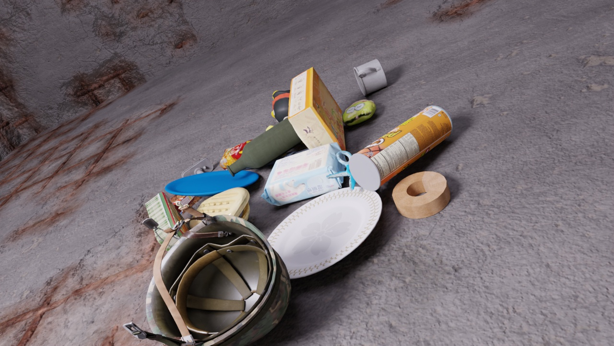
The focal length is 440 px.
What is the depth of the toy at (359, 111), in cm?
111.7
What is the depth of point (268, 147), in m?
1.04
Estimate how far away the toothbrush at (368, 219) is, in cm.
80.3
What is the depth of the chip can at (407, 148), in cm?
83.0
